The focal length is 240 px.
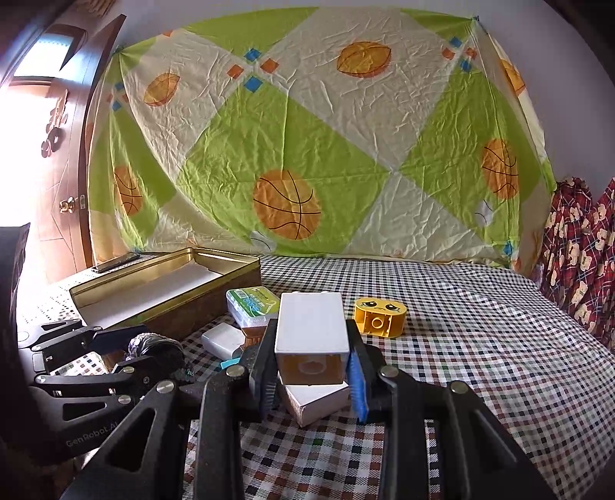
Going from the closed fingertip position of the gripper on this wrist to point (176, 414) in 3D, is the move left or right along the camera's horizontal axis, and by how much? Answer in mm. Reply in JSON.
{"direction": "left", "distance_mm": 44}

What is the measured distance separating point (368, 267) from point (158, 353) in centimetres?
44.1

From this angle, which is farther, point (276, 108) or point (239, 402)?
point (276, 108)

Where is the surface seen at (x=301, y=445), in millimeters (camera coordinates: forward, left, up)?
(125, 6, -121)

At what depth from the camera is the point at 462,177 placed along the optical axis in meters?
0.440

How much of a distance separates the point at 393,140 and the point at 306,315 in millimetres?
481

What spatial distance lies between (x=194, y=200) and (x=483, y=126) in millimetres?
764

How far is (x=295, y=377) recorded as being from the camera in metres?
0.098

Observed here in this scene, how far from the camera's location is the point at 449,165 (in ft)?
1.438

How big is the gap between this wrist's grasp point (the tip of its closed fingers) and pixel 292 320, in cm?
2.8

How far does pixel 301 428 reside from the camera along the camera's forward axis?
13.9cm

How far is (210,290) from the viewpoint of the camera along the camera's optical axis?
27.2cm

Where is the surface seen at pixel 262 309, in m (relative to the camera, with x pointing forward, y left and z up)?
(0.226, 0.047, -0.044)

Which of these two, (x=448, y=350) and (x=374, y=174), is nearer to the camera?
(x=448, y=350)

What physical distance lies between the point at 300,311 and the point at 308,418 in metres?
0.088

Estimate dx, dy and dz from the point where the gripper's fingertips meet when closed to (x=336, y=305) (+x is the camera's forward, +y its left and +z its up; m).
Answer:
(-0.017, -0.011, 0.017)

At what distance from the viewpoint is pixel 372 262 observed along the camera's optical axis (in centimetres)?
52.7

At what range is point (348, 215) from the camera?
50.1 centimetres

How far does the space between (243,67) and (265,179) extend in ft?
1.029

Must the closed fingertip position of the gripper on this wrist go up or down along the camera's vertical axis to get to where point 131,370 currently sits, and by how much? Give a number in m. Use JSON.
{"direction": "down", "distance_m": 0.020}

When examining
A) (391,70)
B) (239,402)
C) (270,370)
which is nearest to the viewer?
(239,402)

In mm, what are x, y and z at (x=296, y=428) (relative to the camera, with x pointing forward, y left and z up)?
(139, 10, -116)

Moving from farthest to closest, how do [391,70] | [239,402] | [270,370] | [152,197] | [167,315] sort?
[152,197] > [391,70] > [167,315] > [270,370] > [239,402]

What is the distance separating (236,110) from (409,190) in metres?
0.441

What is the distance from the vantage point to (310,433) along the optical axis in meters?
0.134

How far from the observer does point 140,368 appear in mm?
101
